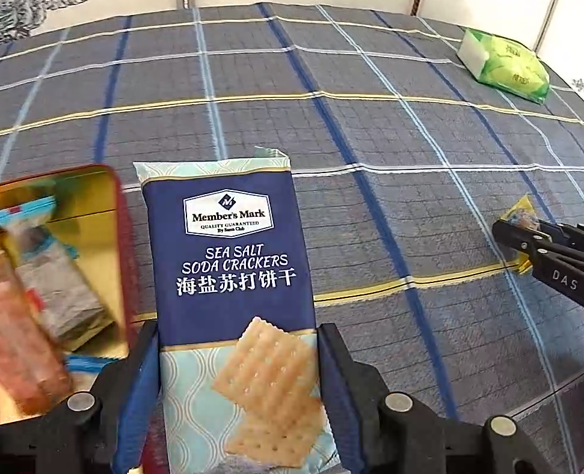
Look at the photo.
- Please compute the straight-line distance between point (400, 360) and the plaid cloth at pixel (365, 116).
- 23.8 centimeters.
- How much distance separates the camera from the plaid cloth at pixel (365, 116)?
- 35.1 centimeters.
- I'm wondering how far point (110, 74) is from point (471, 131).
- 41.1 centimeters.
